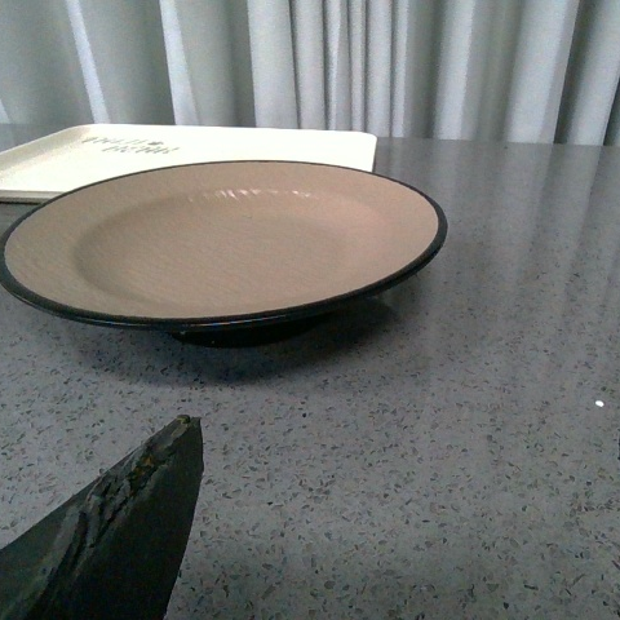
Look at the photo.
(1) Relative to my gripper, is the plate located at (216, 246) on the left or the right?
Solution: left
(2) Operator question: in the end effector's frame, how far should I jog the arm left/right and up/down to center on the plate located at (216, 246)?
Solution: left 96 millimetres; down 51 millimetres
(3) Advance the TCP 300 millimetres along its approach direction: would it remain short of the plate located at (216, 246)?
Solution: no
